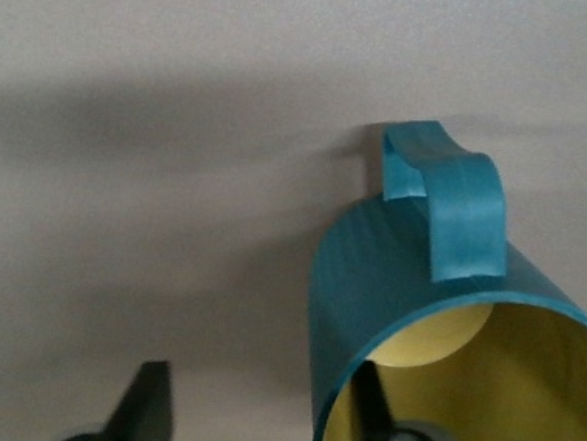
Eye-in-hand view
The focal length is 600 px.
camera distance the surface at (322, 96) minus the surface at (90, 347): -32mm
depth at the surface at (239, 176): 214mm
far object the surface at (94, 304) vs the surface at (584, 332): the surface at (94, 304)
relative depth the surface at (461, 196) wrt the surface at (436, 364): -98mm
